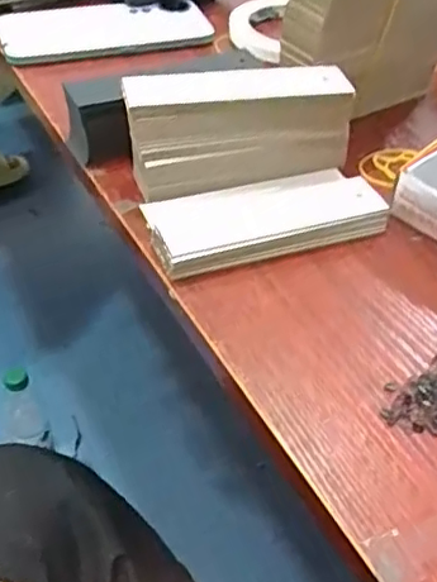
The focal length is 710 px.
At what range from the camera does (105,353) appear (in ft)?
4.26

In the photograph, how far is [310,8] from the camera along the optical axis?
40.9cm

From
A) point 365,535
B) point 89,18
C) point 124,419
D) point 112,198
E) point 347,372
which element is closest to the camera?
point 365,535

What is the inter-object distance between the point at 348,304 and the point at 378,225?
63 mm

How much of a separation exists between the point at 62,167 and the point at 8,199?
6.33 inches

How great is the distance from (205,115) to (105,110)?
0.212 feet

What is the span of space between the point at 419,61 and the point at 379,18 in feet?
0.24

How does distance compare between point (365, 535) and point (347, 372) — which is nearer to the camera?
point (365, 535)

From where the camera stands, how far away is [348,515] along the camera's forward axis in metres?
0.27

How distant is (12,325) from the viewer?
1349 millimetres

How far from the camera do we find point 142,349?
1.29 metres

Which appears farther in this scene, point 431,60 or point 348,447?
point 431,60

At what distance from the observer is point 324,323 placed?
35.3 cm

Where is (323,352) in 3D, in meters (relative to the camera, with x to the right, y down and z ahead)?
(0.049, 0.029, 0.338)

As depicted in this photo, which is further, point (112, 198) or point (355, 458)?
point (112, 198)

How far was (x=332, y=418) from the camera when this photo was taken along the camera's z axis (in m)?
0.31

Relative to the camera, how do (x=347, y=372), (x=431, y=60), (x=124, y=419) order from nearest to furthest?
1. (x=347, y=372)
2. (x=431, y=60)
3. (x=124, y=419)

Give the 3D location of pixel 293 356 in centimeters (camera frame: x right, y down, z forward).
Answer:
(3.5, 3.1, 33.5)

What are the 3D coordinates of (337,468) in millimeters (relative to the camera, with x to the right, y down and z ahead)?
(48, 72, 288)

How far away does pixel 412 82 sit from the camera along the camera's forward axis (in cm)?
51.2

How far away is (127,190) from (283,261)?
0.11m

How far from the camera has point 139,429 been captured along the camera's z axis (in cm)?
121.0

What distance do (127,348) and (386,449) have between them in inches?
40.45
